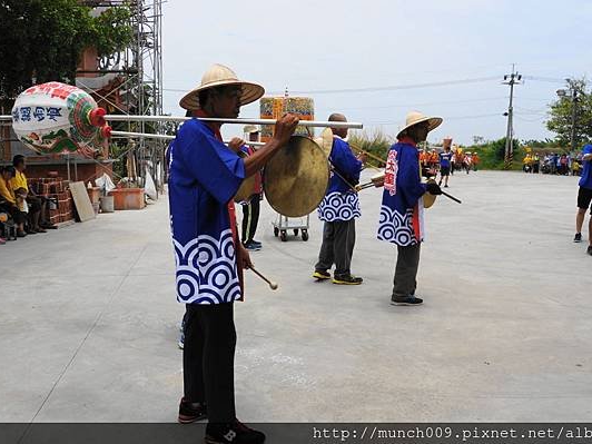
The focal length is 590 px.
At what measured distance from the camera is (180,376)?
388 cm

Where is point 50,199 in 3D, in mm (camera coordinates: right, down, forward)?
(-4607, -418, 11072)

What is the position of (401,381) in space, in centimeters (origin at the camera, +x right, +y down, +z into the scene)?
(67, 102, 382)

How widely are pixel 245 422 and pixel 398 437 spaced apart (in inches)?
32.6

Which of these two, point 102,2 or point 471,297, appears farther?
point 102,2

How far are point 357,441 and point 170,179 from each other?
164 cm

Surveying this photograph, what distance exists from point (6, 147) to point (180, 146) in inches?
559

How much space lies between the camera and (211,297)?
2839 mm

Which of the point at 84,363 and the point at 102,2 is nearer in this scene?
the point at 84,363

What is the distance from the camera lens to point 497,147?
1936 inches

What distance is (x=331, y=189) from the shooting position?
6.51 metres

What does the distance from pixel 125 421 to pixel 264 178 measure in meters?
1.55

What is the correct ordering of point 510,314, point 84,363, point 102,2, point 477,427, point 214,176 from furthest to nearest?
point 102,2 > point 510,314 > point 84,363 > point 477,427 > point 214,176

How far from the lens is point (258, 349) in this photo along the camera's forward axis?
440 centimetres

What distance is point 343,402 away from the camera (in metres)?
3.50

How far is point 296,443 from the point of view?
9.93 ft

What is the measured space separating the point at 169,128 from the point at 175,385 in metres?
14.1

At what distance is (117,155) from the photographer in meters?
21.4

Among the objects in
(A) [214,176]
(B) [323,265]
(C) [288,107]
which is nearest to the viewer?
(A) [214,176]

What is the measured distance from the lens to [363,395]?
3.59 meters

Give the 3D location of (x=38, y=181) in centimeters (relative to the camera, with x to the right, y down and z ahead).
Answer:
(-487, -76, 1115)

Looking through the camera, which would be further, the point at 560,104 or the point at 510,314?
the point at 560,104

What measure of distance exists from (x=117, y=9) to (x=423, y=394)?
12.0 m
